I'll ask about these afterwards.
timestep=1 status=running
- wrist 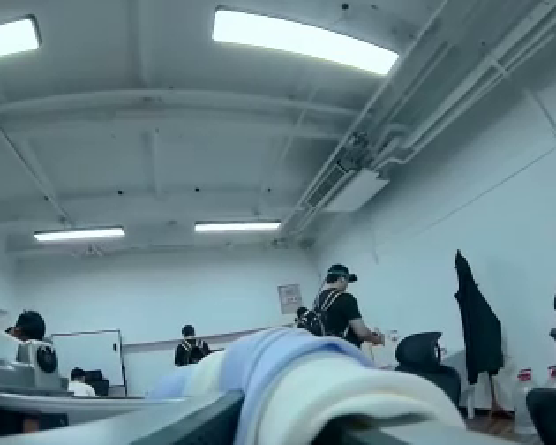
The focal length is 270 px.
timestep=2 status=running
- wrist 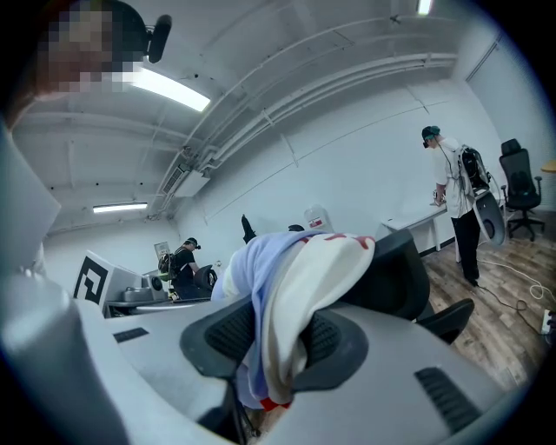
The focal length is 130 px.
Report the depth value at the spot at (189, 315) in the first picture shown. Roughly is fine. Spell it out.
three hundred eighty-two centimetres

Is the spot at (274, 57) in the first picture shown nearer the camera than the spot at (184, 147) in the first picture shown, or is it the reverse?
the spot at (274, 57) in the first picture shown

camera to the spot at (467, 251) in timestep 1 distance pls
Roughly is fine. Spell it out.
two hundred twenty-one centimetres

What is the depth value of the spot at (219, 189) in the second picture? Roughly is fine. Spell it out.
two hundred sixty-four centimetres

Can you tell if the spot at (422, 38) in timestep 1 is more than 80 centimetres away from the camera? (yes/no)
yes

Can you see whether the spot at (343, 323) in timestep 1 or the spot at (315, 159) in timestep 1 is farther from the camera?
the spot at (315, 159) in timestep 1

